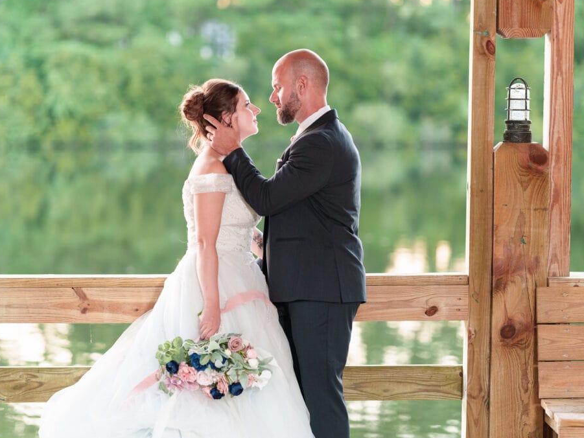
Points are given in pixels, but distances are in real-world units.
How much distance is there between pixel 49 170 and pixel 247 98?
45.1 meters

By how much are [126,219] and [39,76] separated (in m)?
15.9

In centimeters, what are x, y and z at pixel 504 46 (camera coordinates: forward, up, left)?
(5040, 492, -608)

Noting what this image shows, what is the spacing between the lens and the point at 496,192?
596cm

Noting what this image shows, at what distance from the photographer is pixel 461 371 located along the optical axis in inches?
245

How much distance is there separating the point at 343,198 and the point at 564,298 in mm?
1003

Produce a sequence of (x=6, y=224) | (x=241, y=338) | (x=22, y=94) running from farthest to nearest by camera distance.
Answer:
(x=22, y=94)
(x=6, y=224)
(x=241, y=338)

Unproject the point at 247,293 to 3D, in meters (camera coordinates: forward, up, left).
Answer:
(5.53, -0.23, 0.14)

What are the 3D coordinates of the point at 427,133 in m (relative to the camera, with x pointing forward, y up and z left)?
(51.87, 2.51, -3.98)

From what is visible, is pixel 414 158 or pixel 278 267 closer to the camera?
pixel 278 267

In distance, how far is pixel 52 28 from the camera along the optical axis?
53.4m

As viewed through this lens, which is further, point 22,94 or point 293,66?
point 22,94

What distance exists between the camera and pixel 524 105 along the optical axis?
235 inches

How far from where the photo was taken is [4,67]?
5157 cm

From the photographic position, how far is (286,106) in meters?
5.66

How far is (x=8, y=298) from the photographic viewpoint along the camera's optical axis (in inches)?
237

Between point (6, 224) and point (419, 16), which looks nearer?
point (6, 224)

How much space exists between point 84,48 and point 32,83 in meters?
1.92

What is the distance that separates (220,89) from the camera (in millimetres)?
5549

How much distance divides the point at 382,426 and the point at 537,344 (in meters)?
5.39

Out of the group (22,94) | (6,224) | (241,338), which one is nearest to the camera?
(241,338)

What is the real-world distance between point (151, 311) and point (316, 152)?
801 mm

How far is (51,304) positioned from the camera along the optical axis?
6021 mm
